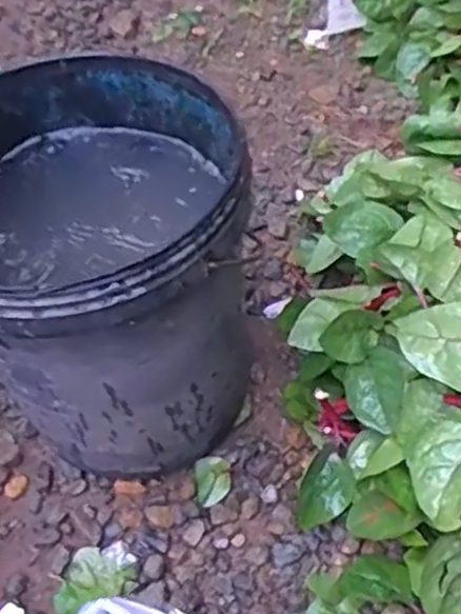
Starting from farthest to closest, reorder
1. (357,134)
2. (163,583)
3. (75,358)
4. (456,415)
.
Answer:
(357,134), (163,583), (456,415), (75,358)

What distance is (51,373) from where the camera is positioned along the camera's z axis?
25.81 inches

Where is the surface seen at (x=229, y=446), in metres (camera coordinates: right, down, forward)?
(0.000, 0.165, 0.857)

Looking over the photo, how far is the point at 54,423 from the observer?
0.744 meters

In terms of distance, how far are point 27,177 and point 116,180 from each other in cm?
9.7

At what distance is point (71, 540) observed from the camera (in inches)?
32.36

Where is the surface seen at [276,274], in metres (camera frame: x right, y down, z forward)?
(0.065, -0.044, 1.024)

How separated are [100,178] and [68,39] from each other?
0.755 metres

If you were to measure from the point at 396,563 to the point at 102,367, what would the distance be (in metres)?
0.370

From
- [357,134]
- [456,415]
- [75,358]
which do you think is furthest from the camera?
[357,134]

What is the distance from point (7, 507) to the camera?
86.3 cm

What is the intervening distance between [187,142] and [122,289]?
0.267m

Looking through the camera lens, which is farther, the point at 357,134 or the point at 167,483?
the point at 357,134

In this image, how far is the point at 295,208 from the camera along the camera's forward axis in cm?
109.3

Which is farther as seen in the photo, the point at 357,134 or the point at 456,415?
the point at 357,134

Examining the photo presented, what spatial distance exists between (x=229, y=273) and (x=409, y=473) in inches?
9.78

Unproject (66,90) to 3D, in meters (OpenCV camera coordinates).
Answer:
(-0.160, -0.213, 0.748)

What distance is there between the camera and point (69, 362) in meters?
0.632

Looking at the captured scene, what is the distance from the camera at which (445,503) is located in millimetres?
646

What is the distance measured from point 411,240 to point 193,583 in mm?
453

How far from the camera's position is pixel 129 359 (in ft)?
2.082

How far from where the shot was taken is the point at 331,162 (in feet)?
3.724

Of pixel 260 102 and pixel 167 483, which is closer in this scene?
pixel 167 483
